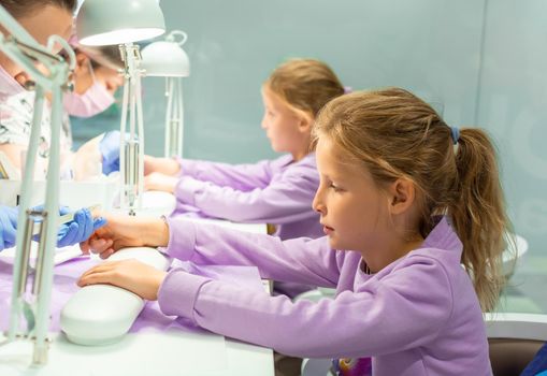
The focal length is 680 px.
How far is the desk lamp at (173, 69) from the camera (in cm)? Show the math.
Edge pixels: (168, 32), (176, 157)
Physical span ≈ 29.2 cm
Span in the image = √((176 − 168)² + (157 − 32)²) = 125 px
Depth = focal length × physical span ÷ span in the image = 680 × 29.2 ÷ 125 = 158.8 cm
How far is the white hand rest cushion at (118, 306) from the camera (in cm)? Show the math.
Edge pixels: (160, 251), (71, 342)
Physical span ≈ 13.9 cm
Span in the image = √((160 − 71)² + (342 − 251)²) = 127 px
Depth = focal length × physical span ÷ span in the image = 680 × 13.9 ÷ 127 = 74.4 cm
